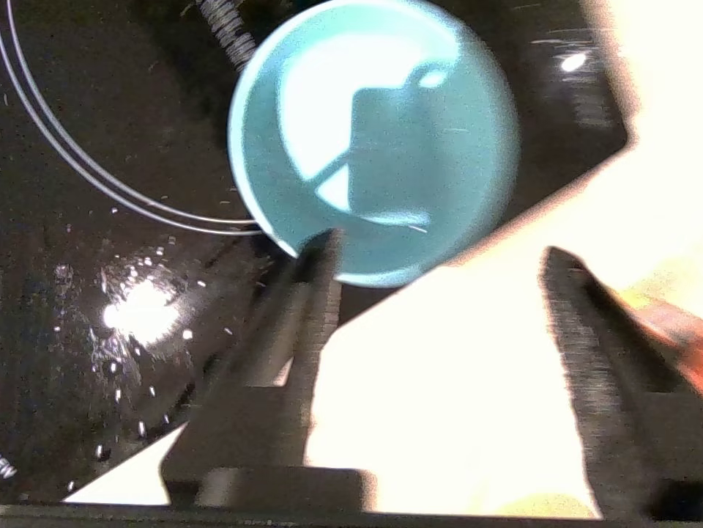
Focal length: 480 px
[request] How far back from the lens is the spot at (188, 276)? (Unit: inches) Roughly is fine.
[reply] approximately 10 inches
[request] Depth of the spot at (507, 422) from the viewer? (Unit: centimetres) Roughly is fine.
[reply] approximately 29 centimetres
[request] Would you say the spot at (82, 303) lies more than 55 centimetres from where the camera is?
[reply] nope
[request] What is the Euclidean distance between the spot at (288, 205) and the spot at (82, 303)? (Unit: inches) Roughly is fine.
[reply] approximately 5 inches
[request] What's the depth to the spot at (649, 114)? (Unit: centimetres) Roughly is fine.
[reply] approximately 26 centimetres
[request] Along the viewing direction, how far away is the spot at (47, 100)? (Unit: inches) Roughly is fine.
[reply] approximately 9 inches
